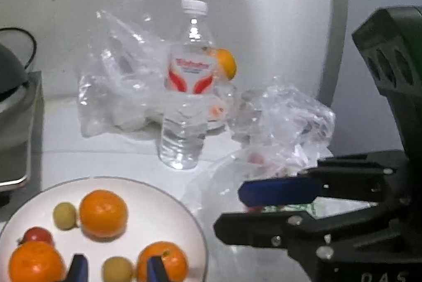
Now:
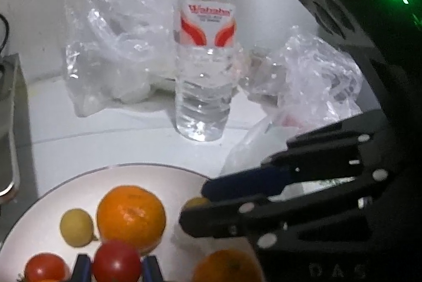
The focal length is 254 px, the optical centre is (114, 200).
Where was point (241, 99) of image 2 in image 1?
[226, 137]
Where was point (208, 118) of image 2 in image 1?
[185, 150]
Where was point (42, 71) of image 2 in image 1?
[59, 91]
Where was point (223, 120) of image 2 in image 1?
[198, 153]
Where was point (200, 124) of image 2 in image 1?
[179, 155]
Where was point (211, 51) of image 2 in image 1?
[189, 96]
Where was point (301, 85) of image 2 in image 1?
[273, 129]
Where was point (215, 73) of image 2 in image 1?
[194, 114]
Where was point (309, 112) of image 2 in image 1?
[275, 152]
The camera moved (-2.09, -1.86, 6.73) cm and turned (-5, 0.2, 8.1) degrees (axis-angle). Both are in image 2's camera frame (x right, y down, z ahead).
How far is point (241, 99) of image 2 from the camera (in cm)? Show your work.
Match in image 1: (226, 137)
Lens distortion: too large to triangulate
Estimated depth ≈ 34.9 cm
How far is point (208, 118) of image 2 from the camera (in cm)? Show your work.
Match in image 1: (185, 150)
Lens distortion: too large to triangulate
Estimated depth ≈ 25.0 cm
